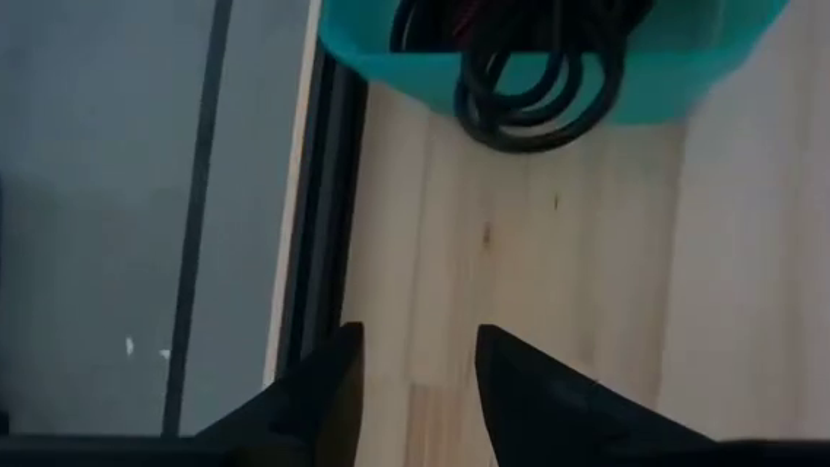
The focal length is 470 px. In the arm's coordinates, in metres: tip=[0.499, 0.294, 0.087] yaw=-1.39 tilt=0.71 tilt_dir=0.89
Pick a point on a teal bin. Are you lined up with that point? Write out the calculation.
Teal bin: at (695, 38)
Going straight down, the gripper lands at: (515, 349)
Error right in the image ≈ 0.066 m
Error up in the image ≈ 0.100 m
Image right, in the arm's axes = (cos(yaw), sin(yaw)) = (cos(-1.39), sin(-1.39)) = (0.180, -0.984)
Image up, in the arm's axes = (-sin(yaw), cos(yaw)) = (0.984, 0.180)
Move = error right × image right + error up × image up = 0.066 × (0.180, -0.984) + 0.100 × (0.984, 0.180) = (0.110, -0.047) m
Target = tip + move = (0.499, 0.294) + (0.110, -0.047) = (0.609, 0.247) m
Distance to move = √(0.110² + (-0.047)²) = 0.120 m
Lined up (within 0.02 m)? 0.120 ≥ 0.02, so no
